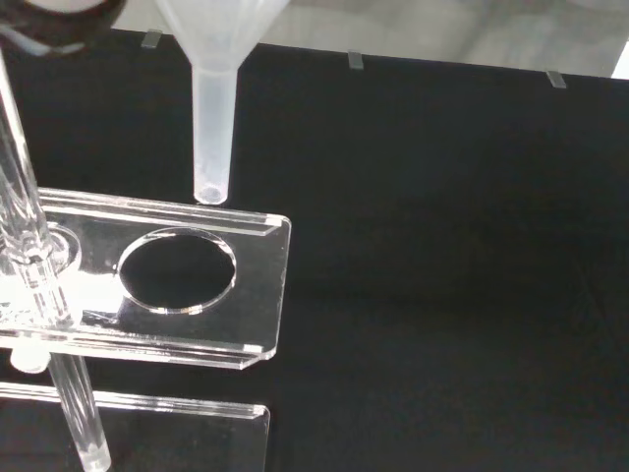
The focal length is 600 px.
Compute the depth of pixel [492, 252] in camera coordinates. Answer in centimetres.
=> Somewhere near 54.0cm.
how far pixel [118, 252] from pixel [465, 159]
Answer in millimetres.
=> Straight line: 468mm.
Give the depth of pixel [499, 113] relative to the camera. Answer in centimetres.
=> Looks like 71.8cm.
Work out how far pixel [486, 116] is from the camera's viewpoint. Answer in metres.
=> It's about 0.710m away.
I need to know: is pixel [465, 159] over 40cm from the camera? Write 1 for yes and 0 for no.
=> 1
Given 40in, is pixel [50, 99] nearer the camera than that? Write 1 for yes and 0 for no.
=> 1
